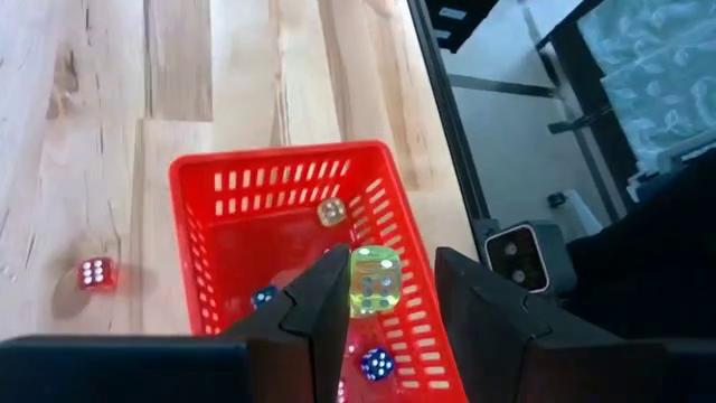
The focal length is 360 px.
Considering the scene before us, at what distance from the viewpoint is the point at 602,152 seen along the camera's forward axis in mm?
1798

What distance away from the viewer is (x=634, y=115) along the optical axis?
1.640 m

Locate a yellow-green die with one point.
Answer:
(375, 278)

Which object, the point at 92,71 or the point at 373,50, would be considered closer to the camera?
the point at 92,71

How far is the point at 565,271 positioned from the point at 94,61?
32.4 centimetres

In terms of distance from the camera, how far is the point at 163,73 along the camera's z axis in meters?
0.240

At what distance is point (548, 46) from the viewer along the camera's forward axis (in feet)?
6.824

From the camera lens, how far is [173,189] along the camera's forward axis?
6.25 inches

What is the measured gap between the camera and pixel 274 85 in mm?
268

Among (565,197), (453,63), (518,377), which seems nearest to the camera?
(518,377)

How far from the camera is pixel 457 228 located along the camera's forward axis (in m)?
0.277

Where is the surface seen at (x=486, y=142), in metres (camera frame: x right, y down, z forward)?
(0.557, -0.273, 1.605)

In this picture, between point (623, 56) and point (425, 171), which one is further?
point (623, 56)

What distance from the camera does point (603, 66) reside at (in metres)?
1.778

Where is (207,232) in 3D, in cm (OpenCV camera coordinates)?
(-8.6, 1.6, 20.4)

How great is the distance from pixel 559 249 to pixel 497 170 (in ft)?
4.647

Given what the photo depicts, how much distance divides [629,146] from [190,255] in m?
2.039

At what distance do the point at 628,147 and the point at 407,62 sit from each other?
5.944ft
